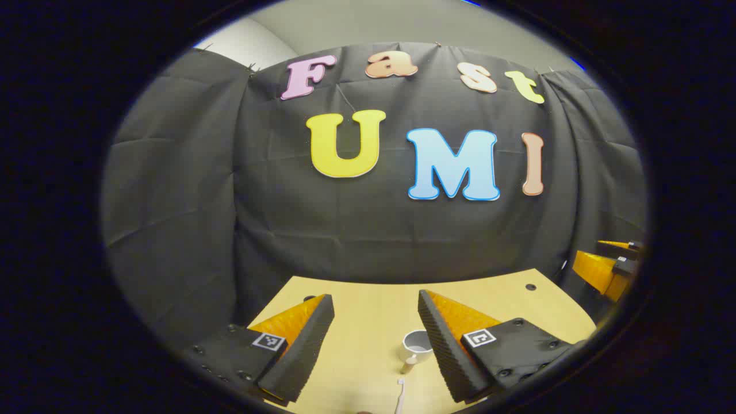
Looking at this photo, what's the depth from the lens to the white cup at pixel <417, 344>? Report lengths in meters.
0.32 meters from the camera.

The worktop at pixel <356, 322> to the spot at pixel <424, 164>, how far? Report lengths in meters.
About 0.70 meters apart.

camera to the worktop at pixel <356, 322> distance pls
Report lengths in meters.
Approximately 0.46 meters.

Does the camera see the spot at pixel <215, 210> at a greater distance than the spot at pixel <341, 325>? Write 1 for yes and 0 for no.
1

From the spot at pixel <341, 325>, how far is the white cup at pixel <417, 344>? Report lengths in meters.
0.23 meters or so.

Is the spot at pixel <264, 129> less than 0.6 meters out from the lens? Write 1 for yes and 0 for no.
0

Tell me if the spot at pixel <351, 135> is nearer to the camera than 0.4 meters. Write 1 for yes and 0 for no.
0

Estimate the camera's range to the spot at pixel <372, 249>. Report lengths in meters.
Approximately 0.77 meters.

